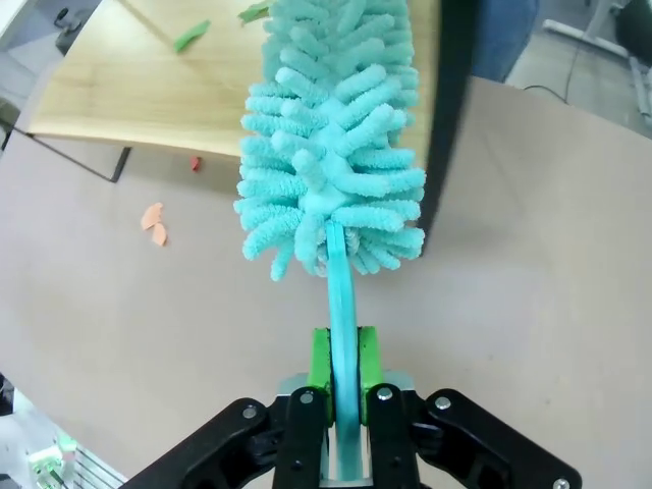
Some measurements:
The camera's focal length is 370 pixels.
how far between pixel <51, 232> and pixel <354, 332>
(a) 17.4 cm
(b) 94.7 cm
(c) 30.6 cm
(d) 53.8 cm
(d)
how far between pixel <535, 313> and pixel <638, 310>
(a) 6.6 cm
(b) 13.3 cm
(b)
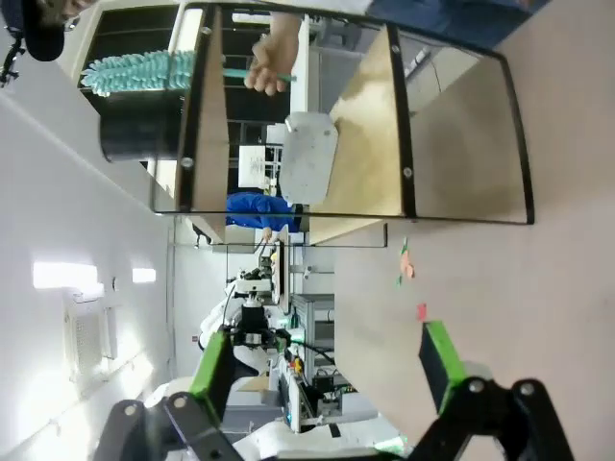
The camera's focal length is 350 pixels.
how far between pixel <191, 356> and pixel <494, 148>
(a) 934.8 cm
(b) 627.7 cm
(b)
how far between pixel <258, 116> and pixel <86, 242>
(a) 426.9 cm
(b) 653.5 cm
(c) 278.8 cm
(a)
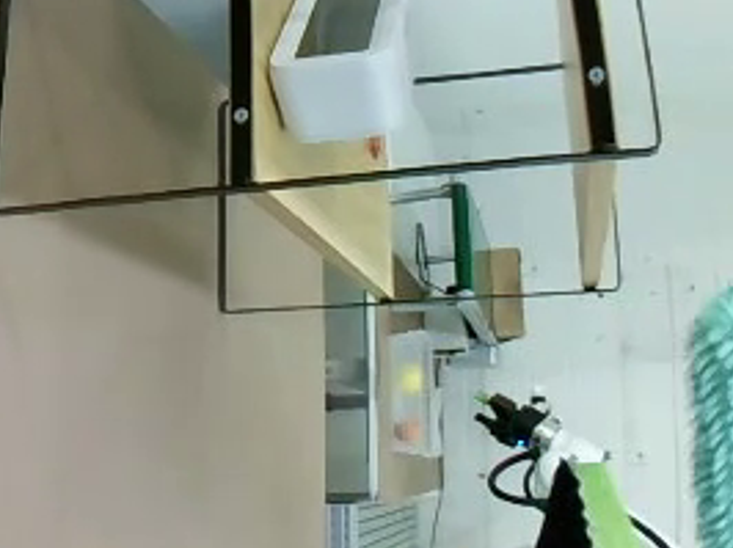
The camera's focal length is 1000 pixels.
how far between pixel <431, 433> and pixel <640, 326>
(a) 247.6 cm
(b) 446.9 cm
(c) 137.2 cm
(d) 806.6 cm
(c)
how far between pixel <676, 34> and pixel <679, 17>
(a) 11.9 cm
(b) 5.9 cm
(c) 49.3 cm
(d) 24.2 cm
(a)
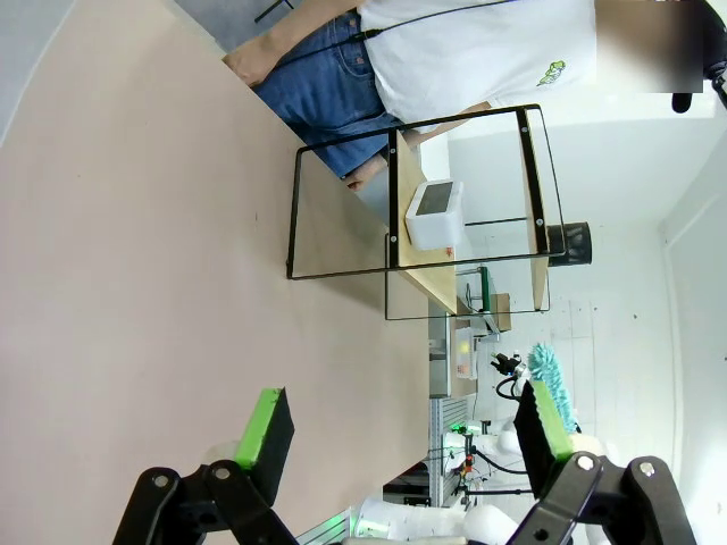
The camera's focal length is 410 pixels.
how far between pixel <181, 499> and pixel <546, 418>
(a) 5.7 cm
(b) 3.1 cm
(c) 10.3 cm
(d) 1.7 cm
(c)
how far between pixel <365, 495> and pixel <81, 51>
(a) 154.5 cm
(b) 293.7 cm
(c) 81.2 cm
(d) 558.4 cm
(c)
